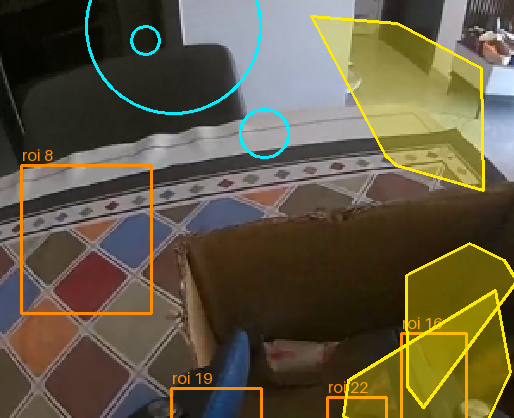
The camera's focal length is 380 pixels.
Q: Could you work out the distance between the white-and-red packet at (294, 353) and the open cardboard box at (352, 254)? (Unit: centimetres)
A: 8.2cm
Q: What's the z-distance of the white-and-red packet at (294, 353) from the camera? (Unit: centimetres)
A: 24.5cm or so.
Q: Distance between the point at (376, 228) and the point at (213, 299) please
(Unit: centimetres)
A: Somewhere around 10.5cm.
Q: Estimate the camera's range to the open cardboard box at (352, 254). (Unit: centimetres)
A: Roughly 22.2cm.
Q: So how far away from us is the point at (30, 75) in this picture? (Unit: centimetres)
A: Close to 276.5cm.
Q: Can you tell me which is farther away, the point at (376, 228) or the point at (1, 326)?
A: The point at (1, 326), it's more distant.
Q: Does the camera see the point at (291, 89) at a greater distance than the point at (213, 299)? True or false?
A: true
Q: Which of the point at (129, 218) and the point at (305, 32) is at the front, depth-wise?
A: The point at (129, 218), I think.
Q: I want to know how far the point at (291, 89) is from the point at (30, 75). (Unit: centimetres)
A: Looks like 265.2cm.
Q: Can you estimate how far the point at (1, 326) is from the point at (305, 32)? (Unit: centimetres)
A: Close to 125.9cm.
